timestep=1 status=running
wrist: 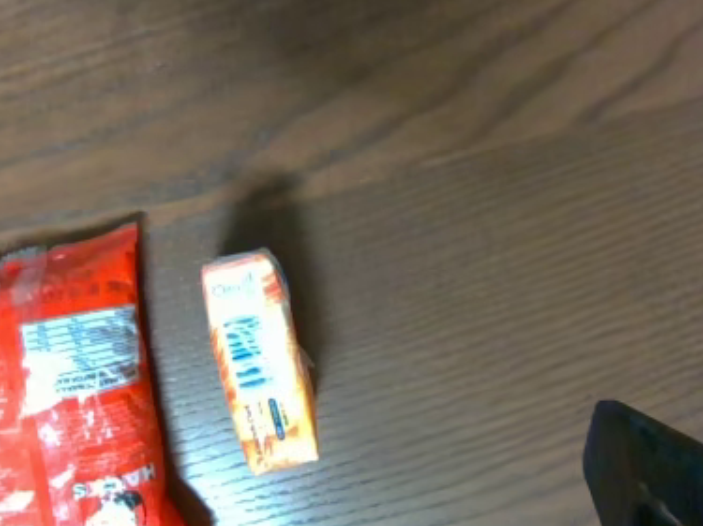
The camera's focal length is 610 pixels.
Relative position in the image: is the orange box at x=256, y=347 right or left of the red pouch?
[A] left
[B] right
B
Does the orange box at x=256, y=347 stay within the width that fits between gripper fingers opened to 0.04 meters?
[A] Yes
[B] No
A
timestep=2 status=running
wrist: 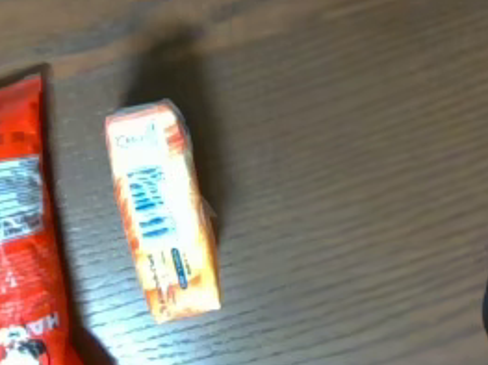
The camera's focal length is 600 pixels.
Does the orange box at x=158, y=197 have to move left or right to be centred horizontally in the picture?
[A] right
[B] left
A
